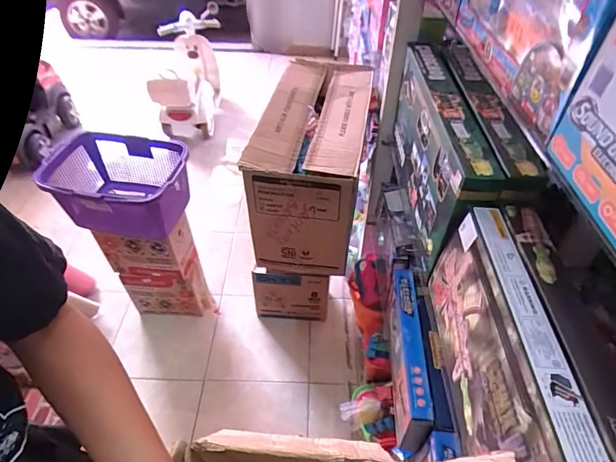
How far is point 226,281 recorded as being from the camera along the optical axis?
5.863 ft

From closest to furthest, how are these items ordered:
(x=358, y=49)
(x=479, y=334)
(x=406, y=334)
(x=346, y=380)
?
(x=479, y=334) → (x=406, y=334) → (x=346, y=380) → (x=358, y=49)

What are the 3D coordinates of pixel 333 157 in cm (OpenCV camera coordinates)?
(5.9, -17.4, 95.4)

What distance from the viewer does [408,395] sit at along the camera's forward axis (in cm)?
76.5

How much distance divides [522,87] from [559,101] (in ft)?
0.266

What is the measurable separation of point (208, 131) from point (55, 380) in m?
2.202

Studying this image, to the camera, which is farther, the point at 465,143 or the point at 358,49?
the point at 358,49

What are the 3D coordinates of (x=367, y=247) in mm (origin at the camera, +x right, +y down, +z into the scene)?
(205, 57, 1382)

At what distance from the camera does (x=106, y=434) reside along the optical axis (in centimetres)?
41.0

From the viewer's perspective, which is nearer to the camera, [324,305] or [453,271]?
[453,271]

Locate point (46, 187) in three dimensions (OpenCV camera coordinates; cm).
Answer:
(-74.7, -12.4, 114.9)

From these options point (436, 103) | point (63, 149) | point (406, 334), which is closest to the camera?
point (436, 103)

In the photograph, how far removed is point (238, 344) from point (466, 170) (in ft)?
4.005

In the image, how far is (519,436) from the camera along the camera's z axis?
1.417ft

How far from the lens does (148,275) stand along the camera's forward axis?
1.476 meters

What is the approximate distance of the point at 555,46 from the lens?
37.2 cm

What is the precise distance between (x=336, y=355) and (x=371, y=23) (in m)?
1.357

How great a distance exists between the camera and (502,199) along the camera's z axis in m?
0.608

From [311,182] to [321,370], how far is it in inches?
34.10

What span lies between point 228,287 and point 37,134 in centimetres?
144.3

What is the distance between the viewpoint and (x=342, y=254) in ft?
3.606

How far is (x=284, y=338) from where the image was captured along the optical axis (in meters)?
1.631

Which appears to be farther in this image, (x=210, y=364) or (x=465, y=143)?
(x=210, y=364)
